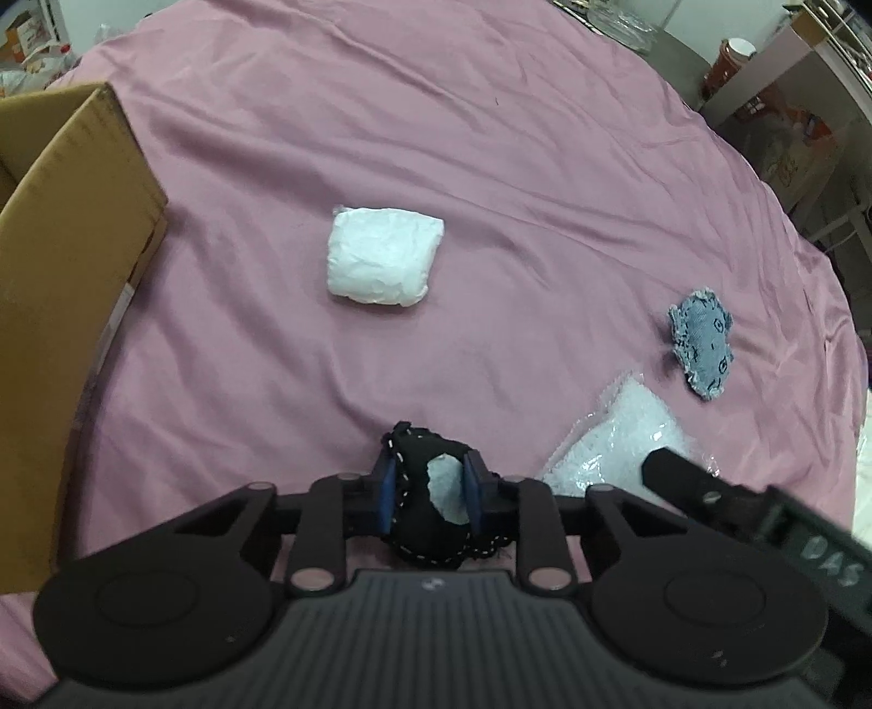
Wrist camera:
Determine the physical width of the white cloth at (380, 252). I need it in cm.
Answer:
about 4.2 centimetres
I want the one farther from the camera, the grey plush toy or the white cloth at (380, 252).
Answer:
the grey plush toy
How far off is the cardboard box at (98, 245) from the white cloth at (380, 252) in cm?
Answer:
about 11.7 centimetres
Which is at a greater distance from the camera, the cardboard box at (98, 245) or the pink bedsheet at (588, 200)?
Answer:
the pink bedsheet
